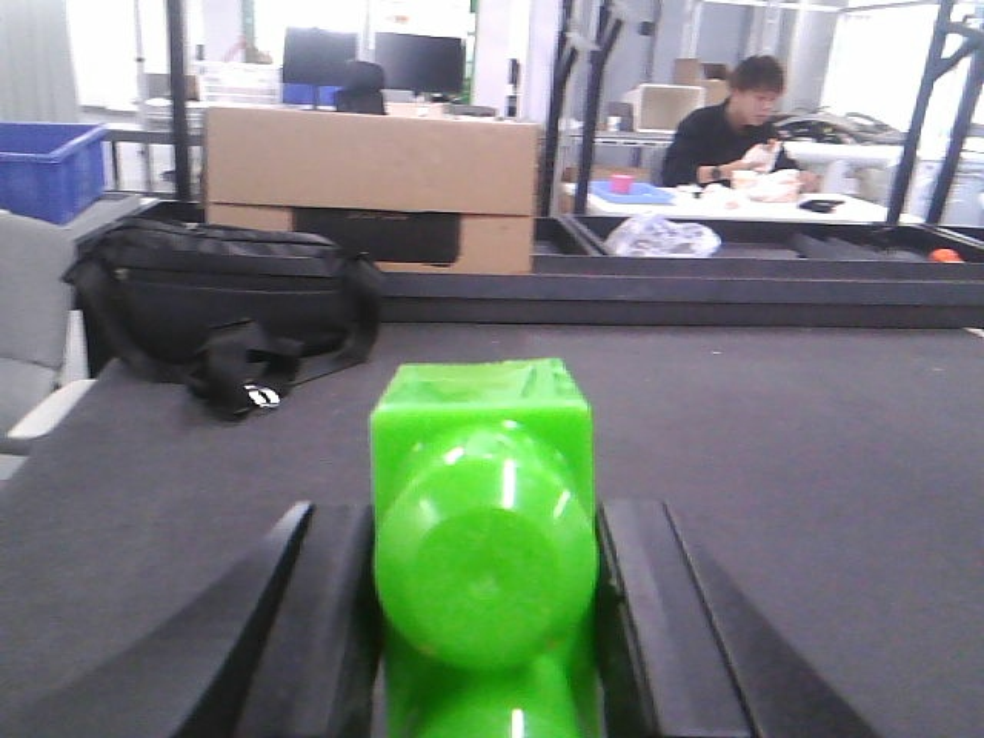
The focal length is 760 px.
Imagine someone sliding the cardboard box at 446,188 over to the blue bin at 53,176. Right or left, in the image? left
Which horizontal direction does the blue bin at 53,176 take toward the glossy green block at 483,469 in this image, right or left? right
Is the cardboard box at 446,188 less than 20 centimeters in width? Yes.
Starting at the glossy green block at 483,469 in the picture, would you move down or up to reach the cardboard box at 446,188? up
Relative to the photo, should the glossy green block at 483,469 be pushed down or up so it arrives at the blue bin at 53,176? up
Which is it for the glossy green block at 483,469 to reach the blue bin at 53,176: farther from the camera, or closer to it? farther
